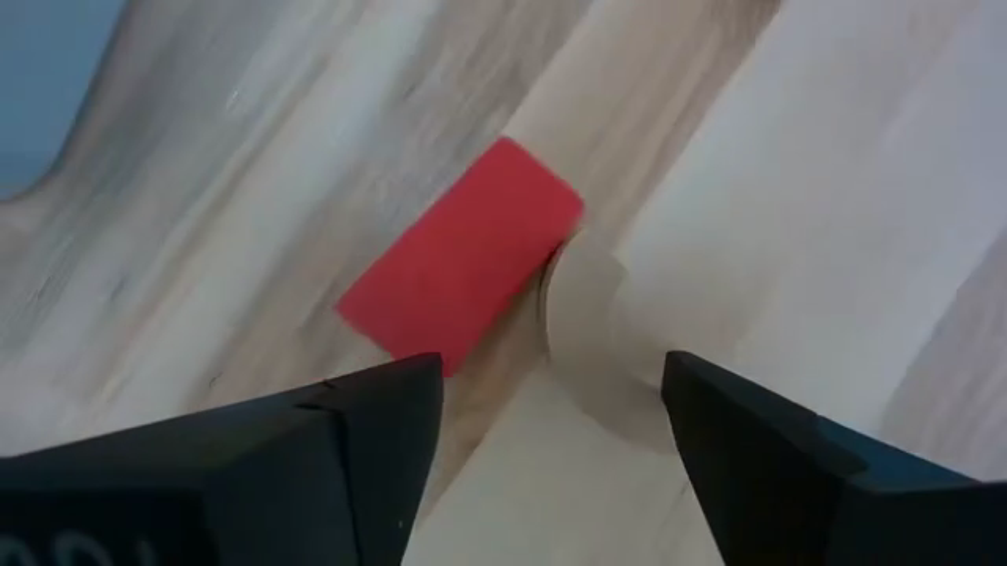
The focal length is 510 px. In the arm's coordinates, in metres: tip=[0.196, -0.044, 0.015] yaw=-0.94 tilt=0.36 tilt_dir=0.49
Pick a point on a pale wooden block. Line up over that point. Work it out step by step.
Pale wooden block: at (598, 337)
Going straight down, the gripper lands at: (541, 359)
Gap right in the image: about 0.016 m
Gap up in the image: about 0.006 m
Image right, in the arm's axes = (cos(yaw), sin(yaw)) = (cos(-0.94), sin(-0.94)) = (0.590, -0.808)
Image up, in the arm's axes = (-sin(yaw), cos(yaw)) = (0.808, 0.590)
Move = gap right * image right + gap up * image up = 0.016 * (0.590, -0.808) + 0.006 * (0.808, 0.590) = (0.014, -0.009) m
New position = tip + move = (0.196, -0.044) + (0.014, -0.009) = (0.210, -0.053) m
Length of the move = sqrt(0.014^2 + (-0.009)^2) = 0.017 m
Lined up already (within 0.02 m)? 0.017 < 0.02, so yes
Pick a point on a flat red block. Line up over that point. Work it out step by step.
Flat red block: at (460, 255)
Going straight down, the gripper lands at: (541, 359)
Gap right in the image: about -0.021 m
Gap up in the image: about 0.028 m
Image right, in the arm's axes = (cos(yaw), sin(yaw)) = (cos(-0.94), sin(-0.94)) = (0.590, -0.808)
Image up, in the arm's axes = (-sin(yaw), cos(yaw)) = (0.808, 0.590)
Move = gap right * image right + gap up * image up = -0.021 * (0.590, -0.808) + 0.028 * (0.808, 0.590) = (0.010, 0.033) m
New position = tip + move = (0.196, -0.044) + (0.010, 0.033) = (0.206, -0.011) m
Length of the move = sqrt(0.010^2 + 0.033^2) = 0.034 m
Lined up already (within 0.02 m)? 0.034 >= 0.02, so no
